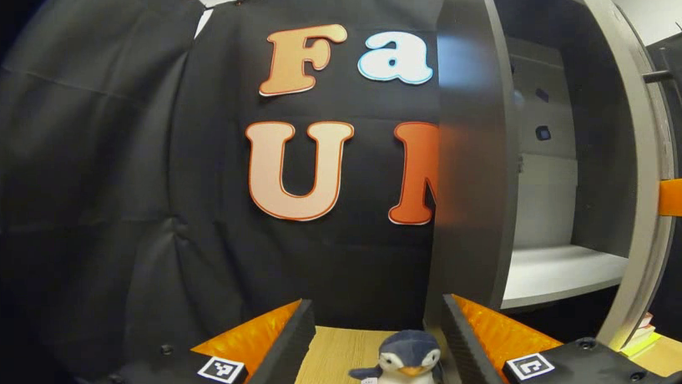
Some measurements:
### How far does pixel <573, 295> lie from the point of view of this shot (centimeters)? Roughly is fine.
Looks like 23 centimeters.

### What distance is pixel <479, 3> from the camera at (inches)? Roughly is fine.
Looks like 10 inches.

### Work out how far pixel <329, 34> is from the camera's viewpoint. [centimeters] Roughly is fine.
78 centimeters or so.

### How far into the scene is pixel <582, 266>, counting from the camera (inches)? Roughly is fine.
Roughly 12 inches.

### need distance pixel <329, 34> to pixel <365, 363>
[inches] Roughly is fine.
Best guess: 44 inches.

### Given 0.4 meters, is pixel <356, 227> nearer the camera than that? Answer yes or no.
No.

